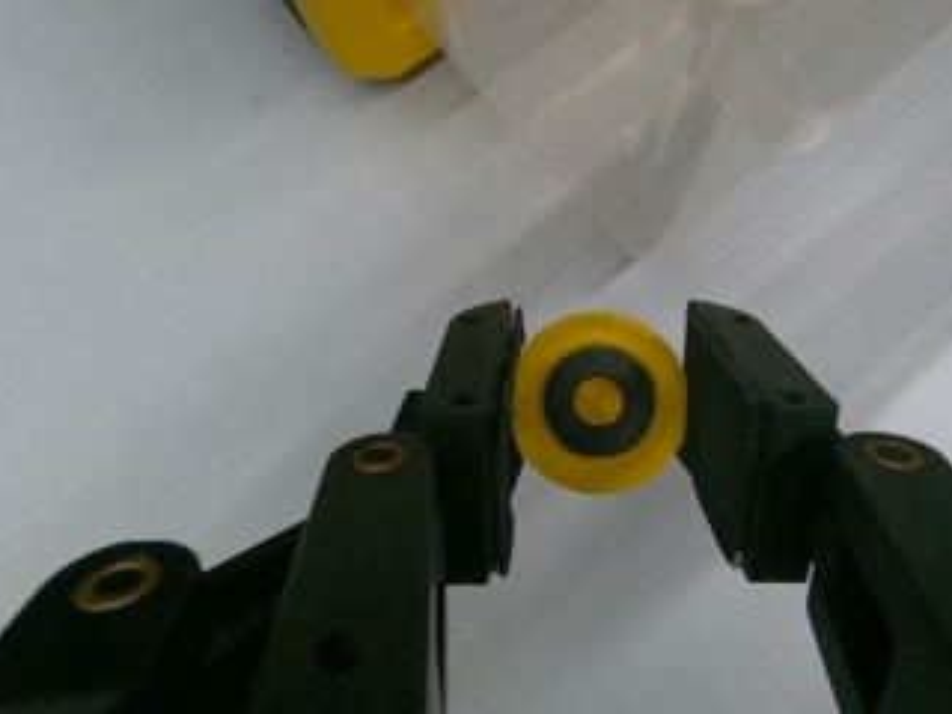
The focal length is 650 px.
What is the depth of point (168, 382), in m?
0.165
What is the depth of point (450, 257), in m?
0.171
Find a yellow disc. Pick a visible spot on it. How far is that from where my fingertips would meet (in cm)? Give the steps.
Where the fingertips would meet: at (614, 368), depth ≈ 11.2 cm
Yellow disc: at (602, 385), depth ≈ 9.4 cm
Ahead = object depth − fingertip depth = 9.4 − 11.2 = -1.8 cm
Right of the fingertips ≈ -0.3 cm
Down from the fingertips ≈ 0.2 cm
Straight-line distance = √(ahead² + right² + down²) = √((-1.8)² + (-0.3)² + 0.2²) = 1.8 cm
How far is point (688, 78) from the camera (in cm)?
8.1
